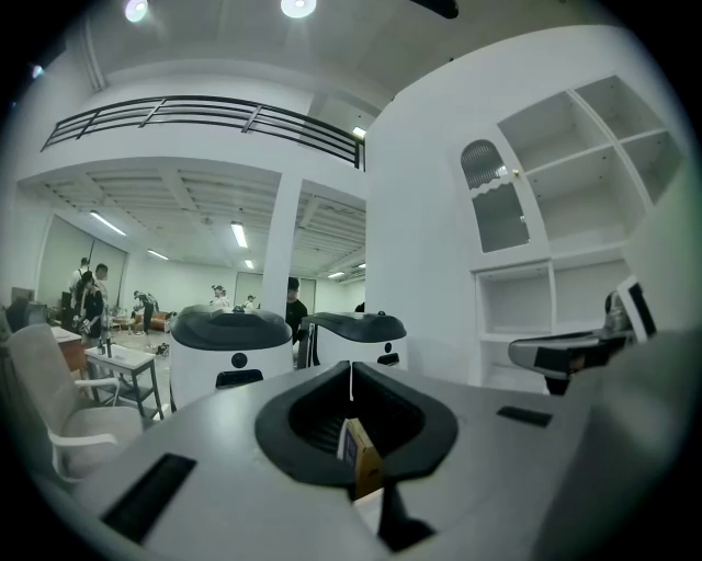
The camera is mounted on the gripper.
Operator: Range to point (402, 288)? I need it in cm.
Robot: ~126.3 cm.
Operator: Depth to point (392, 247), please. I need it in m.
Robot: ~1.420 m.
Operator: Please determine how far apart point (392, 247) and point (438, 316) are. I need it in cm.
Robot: ~72.0 cm.
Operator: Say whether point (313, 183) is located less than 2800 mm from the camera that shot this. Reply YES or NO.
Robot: YES.
